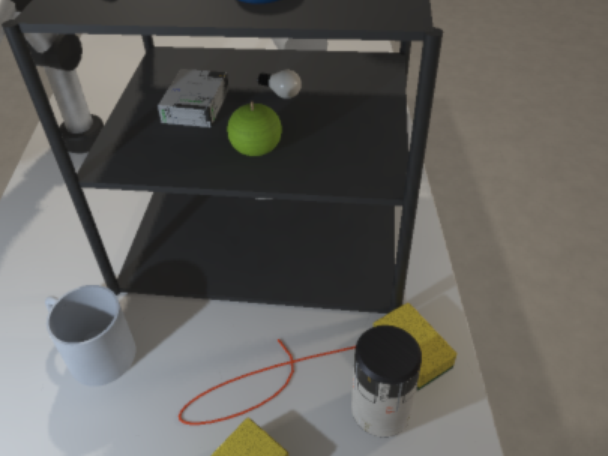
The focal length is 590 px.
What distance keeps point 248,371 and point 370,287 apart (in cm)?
19.3

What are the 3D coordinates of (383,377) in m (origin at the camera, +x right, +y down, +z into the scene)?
(0.075, 0.142, 0.586)

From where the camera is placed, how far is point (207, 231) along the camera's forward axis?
87.1 centimetres

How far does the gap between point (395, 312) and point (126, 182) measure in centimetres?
35.7

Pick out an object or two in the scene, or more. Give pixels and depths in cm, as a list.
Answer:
- bulb [281,83]: 73.4 cm

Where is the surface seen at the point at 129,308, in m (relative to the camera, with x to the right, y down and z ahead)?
(-0.232, 0.106, 0.793)

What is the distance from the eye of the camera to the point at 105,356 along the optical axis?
0.685 metres

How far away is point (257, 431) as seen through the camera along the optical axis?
640 mm

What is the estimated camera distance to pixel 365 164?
2.195ft

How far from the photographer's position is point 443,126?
98.76 inches

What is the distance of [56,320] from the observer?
0.696 m

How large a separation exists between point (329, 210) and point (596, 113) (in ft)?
6.875

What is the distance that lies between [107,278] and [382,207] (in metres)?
0.404

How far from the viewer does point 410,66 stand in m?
2.832

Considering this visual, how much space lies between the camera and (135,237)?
86.6 centimetres
